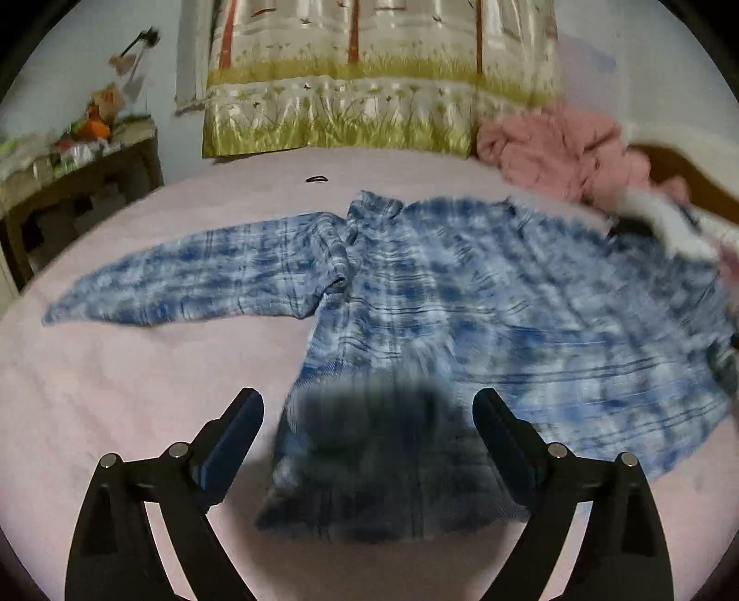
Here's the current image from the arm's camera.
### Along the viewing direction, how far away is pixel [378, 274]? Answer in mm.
Maybe 295 mm.

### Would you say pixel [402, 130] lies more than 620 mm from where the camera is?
Yes.

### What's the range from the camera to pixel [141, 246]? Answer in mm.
Looks like 358 mm.

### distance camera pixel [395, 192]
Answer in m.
Somewhere near 0.545 m.

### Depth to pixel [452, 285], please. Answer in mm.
Roughly 283 mm.

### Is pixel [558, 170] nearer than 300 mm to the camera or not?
No.

